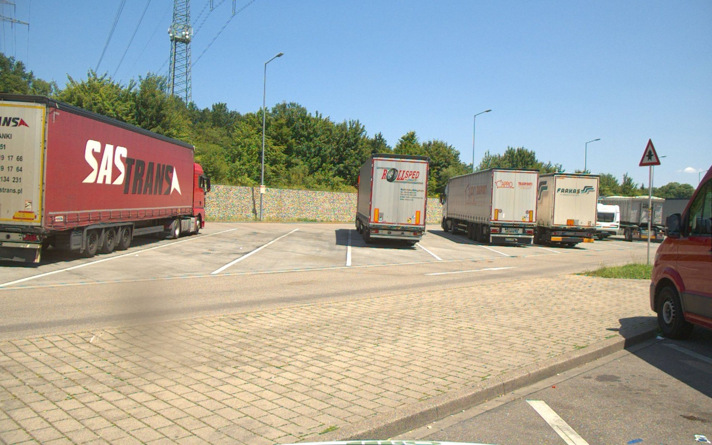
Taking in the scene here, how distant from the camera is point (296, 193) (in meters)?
51.6

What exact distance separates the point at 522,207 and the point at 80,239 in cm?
2257

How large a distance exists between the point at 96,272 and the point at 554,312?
35.6 feet

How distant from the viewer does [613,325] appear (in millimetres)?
8370

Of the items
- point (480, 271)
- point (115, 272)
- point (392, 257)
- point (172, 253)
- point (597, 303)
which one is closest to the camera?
point (597, 303)

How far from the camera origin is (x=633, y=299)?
11.0 metres

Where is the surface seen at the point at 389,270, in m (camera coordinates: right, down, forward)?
(0.81, 1.43, 17.42)

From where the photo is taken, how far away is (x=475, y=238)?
3590 cm

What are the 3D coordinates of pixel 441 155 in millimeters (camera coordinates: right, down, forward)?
(9406, -7179, 71200)

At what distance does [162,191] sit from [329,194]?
1220 inches

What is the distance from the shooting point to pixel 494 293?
441 inches

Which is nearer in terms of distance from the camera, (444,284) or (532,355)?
(532,355)

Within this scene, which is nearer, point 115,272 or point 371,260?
point 115,272

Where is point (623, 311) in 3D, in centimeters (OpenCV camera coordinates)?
(417, 140, 952)

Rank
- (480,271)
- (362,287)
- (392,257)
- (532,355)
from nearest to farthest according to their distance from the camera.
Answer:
(532,355) → (362,287) → (480,271) → (392,257)

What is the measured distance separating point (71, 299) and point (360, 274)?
7443 millimetres

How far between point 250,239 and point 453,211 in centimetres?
1912

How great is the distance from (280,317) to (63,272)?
8938mm

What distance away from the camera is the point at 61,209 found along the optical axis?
1547cm

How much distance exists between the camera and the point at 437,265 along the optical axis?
19.5m

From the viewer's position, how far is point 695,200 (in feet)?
25.4

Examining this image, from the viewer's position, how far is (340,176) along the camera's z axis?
59617 mm

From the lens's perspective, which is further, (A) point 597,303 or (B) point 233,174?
(B) point 233,174
